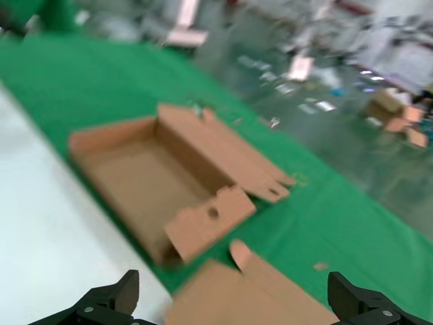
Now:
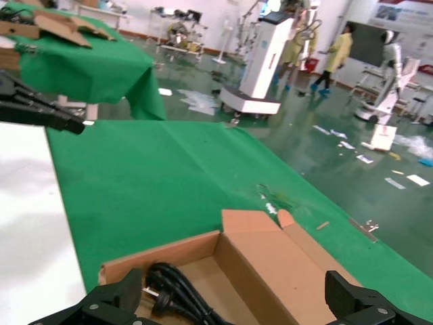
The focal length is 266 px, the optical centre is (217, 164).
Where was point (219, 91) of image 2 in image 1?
[141, 18]
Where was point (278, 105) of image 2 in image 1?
[204, 36]
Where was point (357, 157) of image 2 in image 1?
[278, 87]
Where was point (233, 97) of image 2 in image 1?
[157, 26]
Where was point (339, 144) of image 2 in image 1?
[263, 75]
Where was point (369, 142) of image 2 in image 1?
[288, 73]
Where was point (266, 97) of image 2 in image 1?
[192, 27]
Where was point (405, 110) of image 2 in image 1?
[322, 43]
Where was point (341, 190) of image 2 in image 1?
[263, 116]
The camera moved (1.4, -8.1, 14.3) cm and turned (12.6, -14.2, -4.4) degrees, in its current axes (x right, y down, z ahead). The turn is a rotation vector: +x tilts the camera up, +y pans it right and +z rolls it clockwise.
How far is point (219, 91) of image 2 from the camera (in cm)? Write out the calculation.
In image 1: (141, 18)
Lens distortion: small
Corrected for the turn = (141, 18) rotated by (-12.6, 14.2, 4.4) degrees = (220, 88)
Disparity in y = 88 - 91 = -3 px, too small to triangulate
Depth by eye ≈ 384.8 cm
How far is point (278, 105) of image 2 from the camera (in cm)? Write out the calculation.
In image 1: (204, 36)
Lens distortion: small
Corrected for the turn = (204, 36) rotated by (-12.6, 14.2, 4.4) degrees = (277, 102)
Disparity in y = 102 - 105 = -3 px, too small to triangulate
Depth by eye ≈ 314.2 cm
